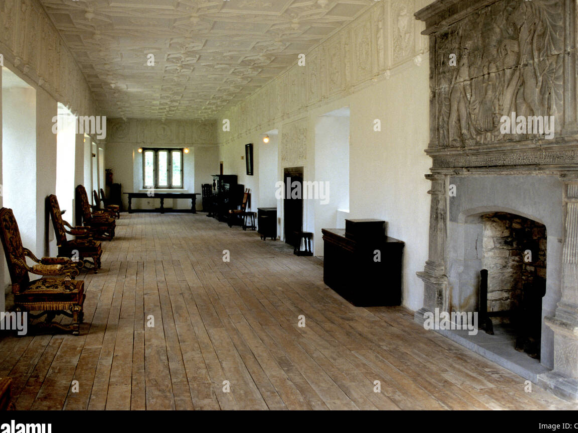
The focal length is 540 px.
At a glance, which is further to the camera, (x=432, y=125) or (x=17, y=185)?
(x=17, y=185)

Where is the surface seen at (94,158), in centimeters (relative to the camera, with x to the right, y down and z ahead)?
(-677, -203, 1886)

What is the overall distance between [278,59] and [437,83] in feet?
20.0

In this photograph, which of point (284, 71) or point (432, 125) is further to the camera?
point (284, 71)

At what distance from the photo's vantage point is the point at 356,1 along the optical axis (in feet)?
24.7

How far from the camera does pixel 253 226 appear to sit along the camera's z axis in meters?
16.9

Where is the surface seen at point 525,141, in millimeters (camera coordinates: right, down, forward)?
(1956, -616, 4372)

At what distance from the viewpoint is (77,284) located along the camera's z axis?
5.81 meters

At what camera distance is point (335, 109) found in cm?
953

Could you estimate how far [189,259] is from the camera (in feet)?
34.8

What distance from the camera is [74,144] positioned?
11897 millimetres

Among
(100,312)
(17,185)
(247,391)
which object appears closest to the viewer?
(247,391)

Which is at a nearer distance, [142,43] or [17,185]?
[17,185]

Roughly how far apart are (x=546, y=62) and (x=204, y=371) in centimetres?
376

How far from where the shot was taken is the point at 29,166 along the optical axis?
7.76 meters

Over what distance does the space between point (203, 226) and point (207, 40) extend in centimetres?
854

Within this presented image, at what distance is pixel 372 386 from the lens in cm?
419

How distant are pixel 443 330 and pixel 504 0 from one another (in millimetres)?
3266

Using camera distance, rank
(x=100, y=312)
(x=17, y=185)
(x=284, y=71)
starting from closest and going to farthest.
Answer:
(x=100, y=312)
(x=17, y=185)
(x=284, y=71)

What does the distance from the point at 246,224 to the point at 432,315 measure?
38.3 feet

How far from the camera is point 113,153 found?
23989 mm

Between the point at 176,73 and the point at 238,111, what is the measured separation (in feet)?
18.8

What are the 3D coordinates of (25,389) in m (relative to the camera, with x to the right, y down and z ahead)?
(-2.01, 1.32, 4.14)
